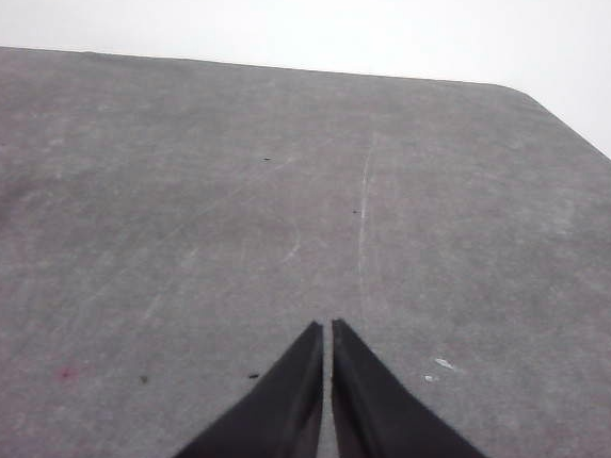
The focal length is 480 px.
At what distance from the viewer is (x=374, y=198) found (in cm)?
40.5

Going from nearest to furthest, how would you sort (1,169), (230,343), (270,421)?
(270,421)
(230,343)
(1,169)

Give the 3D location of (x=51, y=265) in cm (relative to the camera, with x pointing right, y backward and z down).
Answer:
(-15.5, -30.4, 2.2)

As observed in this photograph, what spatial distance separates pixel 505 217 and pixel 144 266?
284 millimetres

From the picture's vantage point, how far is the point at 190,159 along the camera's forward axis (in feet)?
1.422

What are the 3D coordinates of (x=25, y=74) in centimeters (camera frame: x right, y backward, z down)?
(-32.2, -57.0, -17.9)

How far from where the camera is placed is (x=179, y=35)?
0.661m

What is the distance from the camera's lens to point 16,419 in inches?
8.65

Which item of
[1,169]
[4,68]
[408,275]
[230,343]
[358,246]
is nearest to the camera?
[230,343]

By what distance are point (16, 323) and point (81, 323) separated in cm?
3.3

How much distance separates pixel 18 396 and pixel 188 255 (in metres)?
0.123

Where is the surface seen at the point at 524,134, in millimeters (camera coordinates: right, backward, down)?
(257, -558, -111)

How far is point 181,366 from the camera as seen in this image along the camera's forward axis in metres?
0.249

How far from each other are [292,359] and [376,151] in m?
0.401

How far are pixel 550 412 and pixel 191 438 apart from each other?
17.6 cm

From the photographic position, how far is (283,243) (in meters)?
0.342

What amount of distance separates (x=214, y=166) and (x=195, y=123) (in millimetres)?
97

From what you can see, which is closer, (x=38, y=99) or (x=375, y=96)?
(x=38, y=99)

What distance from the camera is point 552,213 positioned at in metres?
0.410

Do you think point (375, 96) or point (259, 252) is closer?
point (259, 252)

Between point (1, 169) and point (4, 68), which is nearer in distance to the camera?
point (1, 169)

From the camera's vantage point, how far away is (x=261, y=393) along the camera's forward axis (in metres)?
0.088

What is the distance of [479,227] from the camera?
38.0cm
